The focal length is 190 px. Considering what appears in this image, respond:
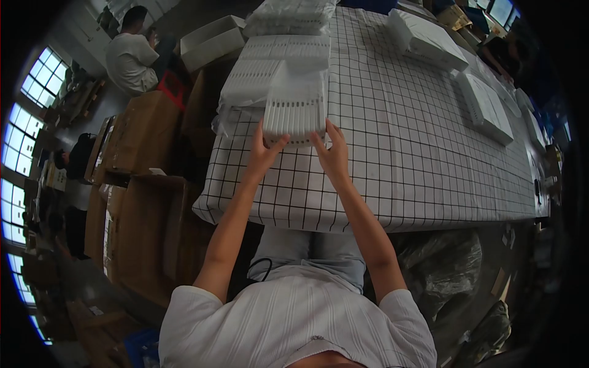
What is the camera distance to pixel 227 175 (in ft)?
1.662

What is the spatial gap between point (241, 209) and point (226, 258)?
0.111 m

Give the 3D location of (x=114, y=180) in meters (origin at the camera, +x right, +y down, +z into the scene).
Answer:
(-0.919, -0.049, 0.670)

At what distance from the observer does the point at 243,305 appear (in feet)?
0.745

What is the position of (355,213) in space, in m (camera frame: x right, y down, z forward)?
(0.133, 0.047, 0.359)

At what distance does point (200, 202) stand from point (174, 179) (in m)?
0.257

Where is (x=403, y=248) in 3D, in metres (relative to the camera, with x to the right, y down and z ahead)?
(0.399, 0.205, 0.545)

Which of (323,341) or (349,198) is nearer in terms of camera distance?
(323,341)

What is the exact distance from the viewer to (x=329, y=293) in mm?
284

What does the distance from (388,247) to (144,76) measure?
149.0 centimetres

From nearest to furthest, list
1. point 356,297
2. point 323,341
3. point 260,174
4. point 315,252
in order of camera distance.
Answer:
point 323,341
point 356,297
point 260,174
point 315,252

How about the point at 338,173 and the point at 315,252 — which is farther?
the point at 315,252

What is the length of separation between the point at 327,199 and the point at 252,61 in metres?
0.493

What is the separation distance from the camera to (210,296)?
24.7 centimetres

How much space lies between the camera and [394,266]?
0.328 metres

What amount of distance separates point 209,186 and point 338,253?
1.345ft

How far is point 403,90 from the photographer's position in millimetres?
519

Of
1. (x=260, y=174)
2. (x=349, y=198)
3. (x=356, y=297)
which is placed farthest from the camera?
(x=260, y=174)

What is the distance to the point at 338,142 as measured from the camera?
36.5 cm

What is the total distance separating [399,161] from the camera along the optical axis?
18.40 inches

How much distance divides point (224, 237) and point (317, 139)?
0.287 meters

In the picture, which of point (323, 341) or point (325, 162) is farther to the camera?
point (325, 162)

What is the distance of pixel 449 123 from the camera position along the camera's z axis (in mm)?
473
